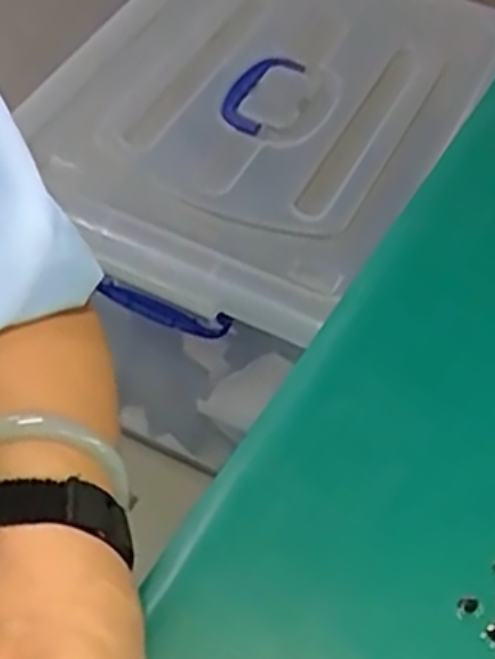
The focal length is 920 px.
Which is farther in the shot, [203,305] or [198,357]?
[198,357]

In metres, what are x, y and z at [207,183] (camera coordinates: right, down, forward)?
(-0.045, -0.160, 1.042)

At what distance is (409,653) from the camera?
322 millimetres

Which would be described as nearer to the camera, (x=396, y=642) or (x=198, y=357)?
(x=396, y=642)

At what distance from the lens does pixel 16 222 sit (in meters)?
0.323

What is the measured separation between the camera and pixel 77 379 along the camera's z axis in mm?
329

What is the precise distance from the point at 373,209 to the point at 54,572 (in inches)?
41.90

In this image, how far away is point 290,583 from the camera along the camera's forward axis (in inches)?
13.18

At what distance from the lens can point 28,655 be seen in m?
0.233

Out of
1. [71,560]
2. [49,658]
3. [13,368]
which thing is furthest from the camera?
[13,368]

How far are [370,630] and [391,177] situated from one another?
3.244 ft

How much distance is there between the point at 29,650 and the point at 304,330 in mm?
675

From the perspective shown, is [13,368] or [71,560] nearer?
[71,560]

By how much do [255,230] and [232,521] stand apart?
2.141 ft

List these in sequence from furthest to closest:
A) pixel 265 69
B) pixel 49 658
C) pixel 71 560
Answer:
pixel 265 69, pixel 71 560, pixel 49 658

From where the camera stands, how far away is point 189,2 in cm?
121.4

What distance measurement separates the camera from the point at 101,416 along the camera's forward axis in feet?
1.076

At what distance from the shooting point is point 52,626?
9.47 inches

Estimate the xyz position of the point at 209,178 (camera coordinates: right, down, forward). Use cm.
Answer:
(-4.4, -16.6, 104.7)

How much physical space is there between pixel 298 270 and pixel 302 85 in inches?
11.71

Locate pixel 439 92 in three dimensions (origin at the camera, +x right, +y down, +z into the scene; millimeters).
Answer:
(240, -296, 1222)

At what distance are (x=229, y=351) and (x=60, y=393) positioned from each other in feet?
2.624

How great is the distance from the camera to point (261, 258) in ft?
3.127
